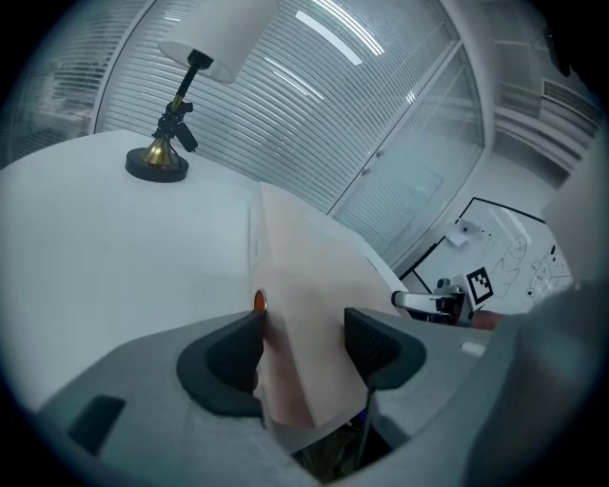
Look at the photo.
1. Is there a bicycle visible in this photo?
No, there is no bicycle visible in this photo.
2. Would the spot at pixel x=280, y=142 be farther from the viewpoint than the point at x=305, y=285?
yes
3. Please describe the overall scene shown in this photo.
The photo shows an indoor room viewed through a wide-angle lens, with a gripper in the foreground holding a pale pinkish object at a white table. A lamp with a white shade and a dark and brass-coloured base stands on the table. Behind it are glass partitions with blinds and a whiteboard bearing drawings.
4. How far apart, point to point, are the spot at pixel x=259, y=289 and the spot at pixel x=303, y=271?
approximately 0.037m
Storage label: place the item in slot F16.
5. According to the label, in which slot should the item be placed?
The item should be placed in slot F16.
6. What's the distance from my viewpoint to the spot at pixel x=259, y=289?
approximately 0.103m
